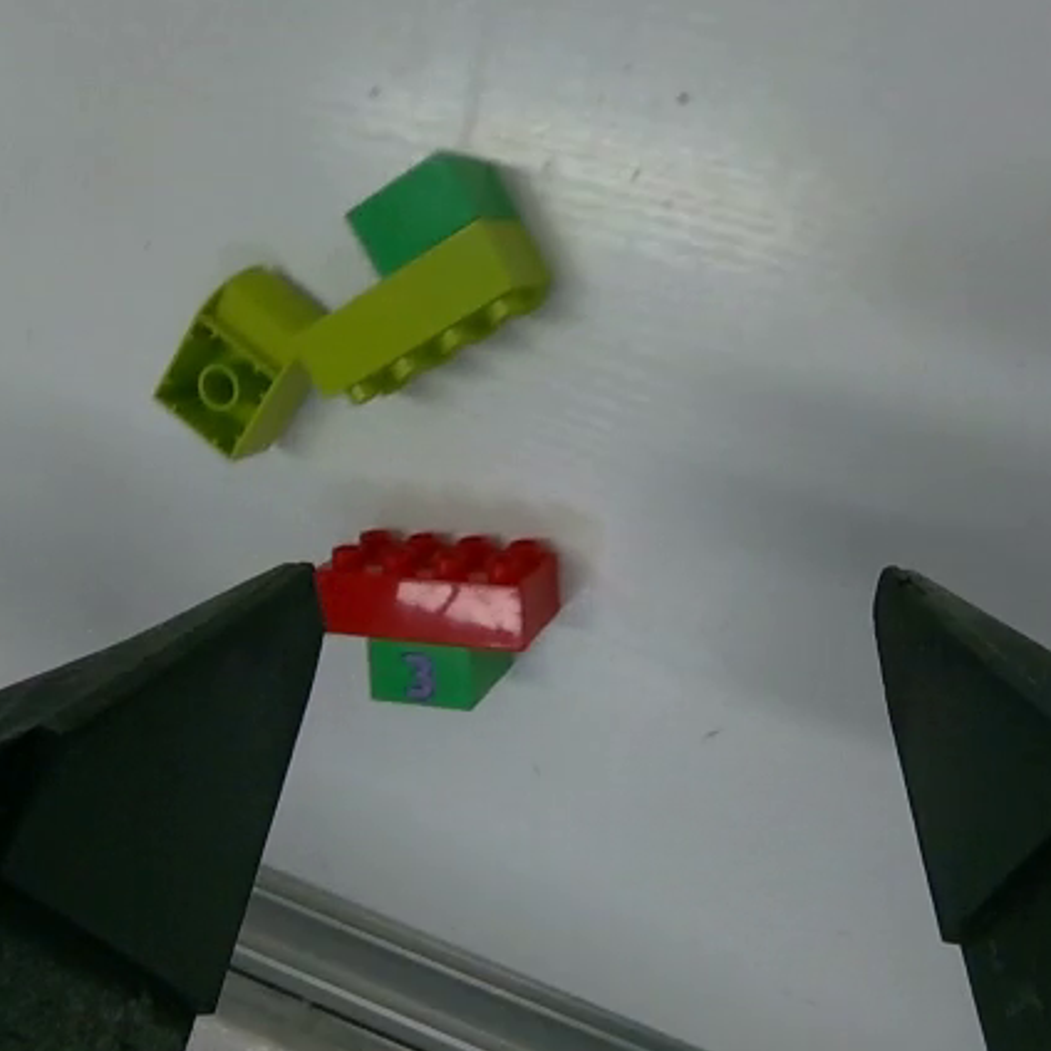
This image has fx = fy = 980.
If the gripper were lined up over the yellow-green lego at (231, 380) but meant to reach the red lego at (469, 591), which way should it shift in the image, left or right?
Right.

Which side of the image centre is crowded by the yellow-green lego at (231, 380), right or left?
Left.

